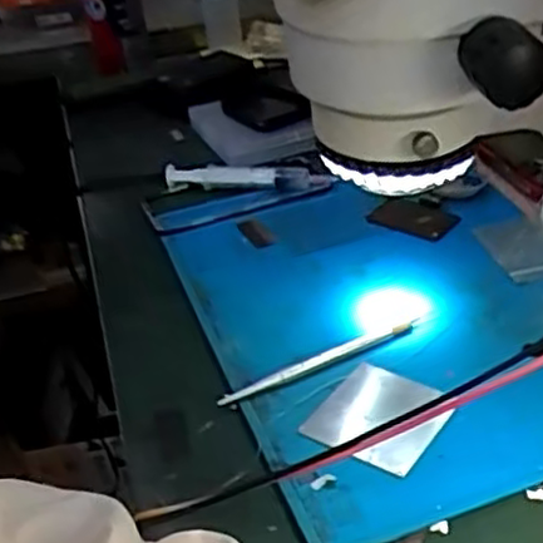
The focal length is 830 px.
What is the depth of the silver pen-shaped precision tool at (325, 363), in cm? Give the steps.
Edges: (216, 405), (415, 320)
True span parallel to the image plane: about 12.9 cm
Span in the image = sqrt((415 - 216)^2 + (405 - 320)^2) = 216 px
Depth = focal length * true span / span in the image = 830 * 12.9 / 216 = 49.6 cm
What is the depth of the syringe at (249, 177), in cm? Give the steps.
Edges: (164, 177), (336, 177)
True span parallel to the image plane: about 13.4 cm
Span in the image = 336 - 164 = 172 px
Depth = focal length * true span / span in the image = 830 * 13.4 / 172 = 64.7 cm
